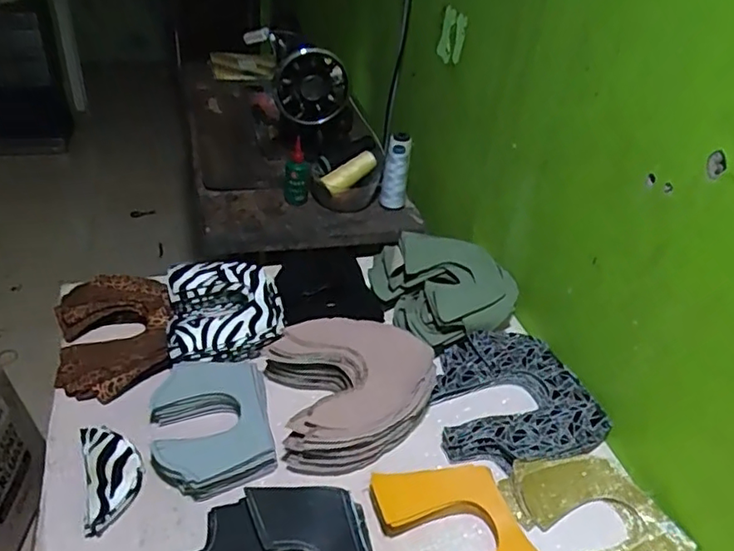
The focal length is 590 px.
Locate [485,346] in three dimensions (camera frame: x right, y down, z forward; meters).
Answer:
(0.149, 0.089, 0.747)

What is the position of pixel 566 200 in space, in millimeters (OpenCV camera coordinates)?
(237, -89, 706)

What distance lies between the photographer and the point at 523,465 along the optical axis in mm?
615

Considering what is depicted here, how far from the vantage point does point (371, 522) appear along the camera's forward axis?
1.885 feet

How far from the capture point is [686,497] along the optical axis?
0.589 m

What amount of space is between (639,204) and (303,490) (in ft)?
1.437

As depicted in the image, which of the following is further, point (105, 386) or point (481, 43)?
point (481, 43)

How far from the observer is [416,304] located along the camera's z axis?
763 millimetres

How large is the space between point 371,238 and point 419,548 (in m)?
0.538

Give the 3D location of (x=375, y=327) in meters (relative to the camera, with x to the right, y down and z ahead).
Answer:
(0.010, 0.064, 0.729)

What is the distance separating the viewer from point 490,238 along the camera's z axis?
90.4cm

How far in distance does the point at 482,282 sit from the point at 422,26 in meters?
0.515

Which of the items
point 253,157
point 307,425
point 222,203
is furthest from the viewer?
point 253,157

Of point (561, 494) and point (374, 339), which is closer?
point (561, 494)

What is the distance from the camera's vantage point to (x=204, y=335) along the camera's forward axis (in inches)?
27.51

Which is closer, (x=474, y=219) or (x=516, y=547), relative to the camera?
(x=516, y=547)

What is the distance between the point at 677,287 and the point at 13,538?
48.81 inches

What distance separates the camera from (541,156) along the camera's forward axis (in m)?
0.747

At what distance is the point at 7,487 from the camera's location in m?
1.137

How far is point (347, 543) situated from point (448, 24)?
756 mm

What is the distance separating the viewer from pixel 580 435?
0.653 metres

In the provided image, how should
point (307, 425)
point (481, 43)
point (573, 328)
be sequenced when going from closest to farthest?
1. point (307, 425)
2. point (573, 328)
3. point (481, 43)

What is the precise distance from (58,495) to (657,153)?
0.672 m
